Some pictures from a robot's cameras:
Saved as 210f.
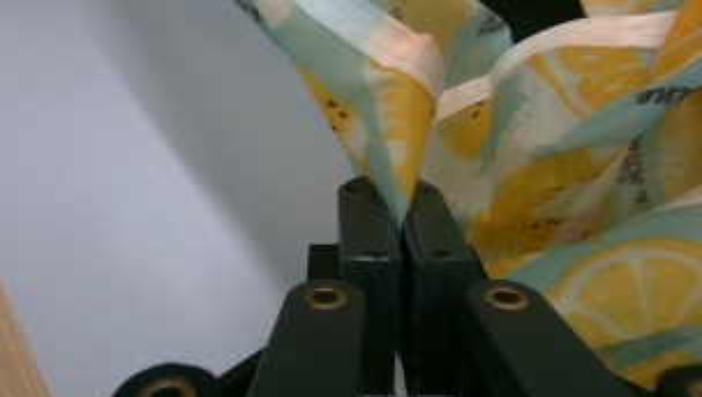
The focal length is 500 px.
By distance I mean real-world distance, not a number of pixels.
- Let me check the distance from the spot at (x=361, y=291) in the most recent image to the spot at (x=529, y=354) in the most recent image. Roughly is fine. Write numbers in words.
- one inch
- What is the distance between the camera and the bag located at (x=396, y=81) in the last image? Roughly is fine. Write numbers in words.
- three inches
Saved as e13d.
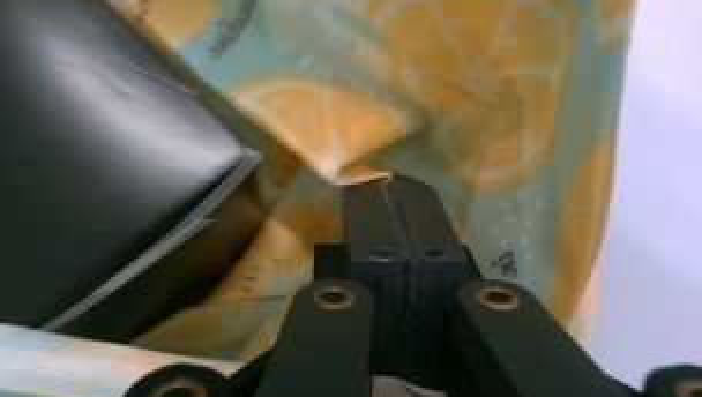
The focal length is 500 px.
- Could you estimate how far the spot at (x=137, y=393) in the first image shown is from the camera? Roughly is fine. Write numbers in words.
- two inches
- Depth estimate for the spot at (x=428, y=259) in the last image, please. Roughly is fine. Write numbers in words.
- three inches
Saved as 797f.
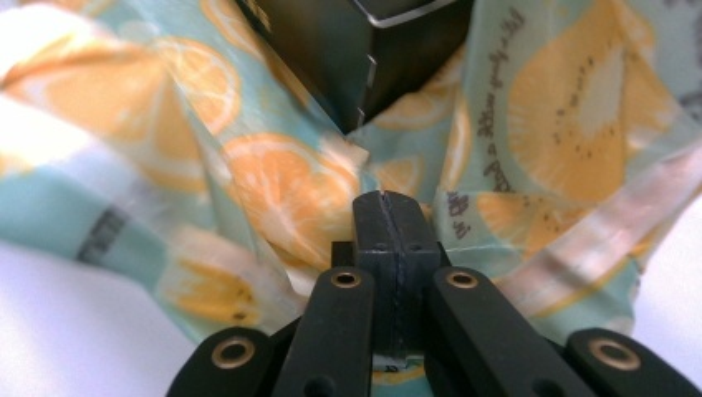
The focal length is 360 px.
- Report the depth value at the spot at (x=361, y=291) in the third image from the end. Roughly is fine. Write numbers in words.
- three inches
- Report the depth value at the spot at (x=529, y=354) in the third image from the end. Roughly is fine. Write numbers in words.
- two inches
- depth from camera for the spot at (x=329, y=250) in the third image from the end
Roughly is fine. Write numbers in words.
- four inches
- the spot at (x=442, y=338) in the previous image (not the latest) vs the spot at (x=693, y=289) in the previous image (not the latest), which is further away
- the spot at (x=693, y=289) in the previous image (not the latest)
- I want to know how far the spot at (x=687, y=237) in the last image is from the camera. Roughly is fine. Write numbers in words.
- five inches
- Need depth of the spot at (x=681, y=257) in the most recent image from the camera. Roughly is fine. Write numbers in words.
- five inches
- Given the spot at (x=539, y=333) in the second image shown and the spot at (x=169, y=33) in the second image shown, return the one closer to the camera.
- the spot at (x=539, y=333) in the second image shown
